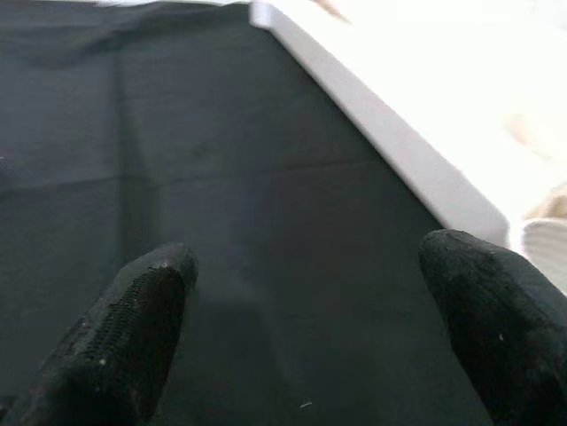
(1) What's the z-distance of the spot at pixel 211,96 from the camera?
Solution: Around 33.3 cm.
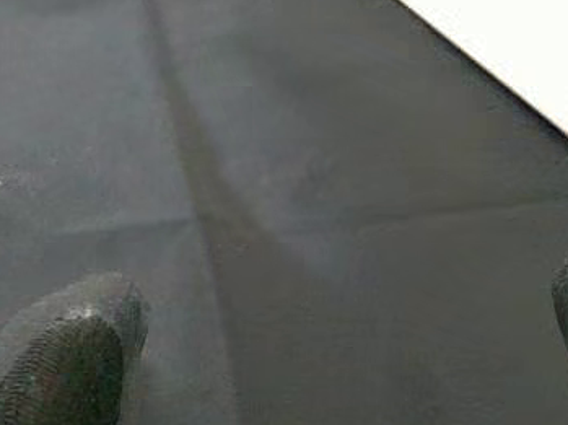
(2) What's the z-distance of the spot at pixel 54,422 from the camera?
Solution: Around 7.1 cm.
